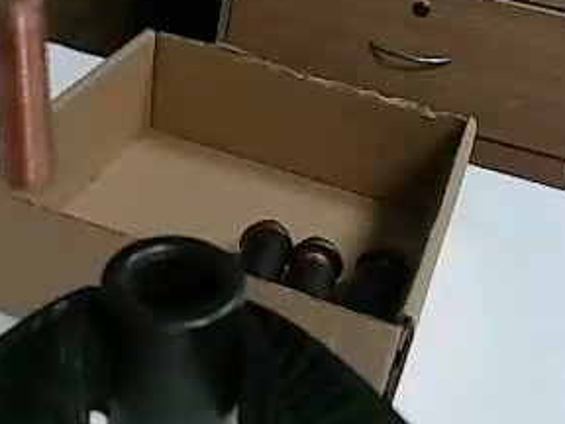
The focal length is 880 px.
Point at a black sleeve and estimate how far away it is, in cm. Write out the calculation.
Position in the image: (175, 389)
Endpoints: (112, 372), (240, 372)
Size in pixels = 240 − 112 = 128 px
Real size ≈ 1.8 cm
Depth = focal length × real size ÷ size in pixels = 880 × 1.8 ÷ 128 = 12.4 cm
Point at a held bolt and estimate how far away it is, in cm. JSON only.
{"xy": [12, 14], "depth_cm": 14.7}
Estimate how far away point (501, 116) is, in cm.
117.5
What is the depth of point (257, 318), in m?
0.13
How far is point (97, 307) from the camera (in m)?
0.13
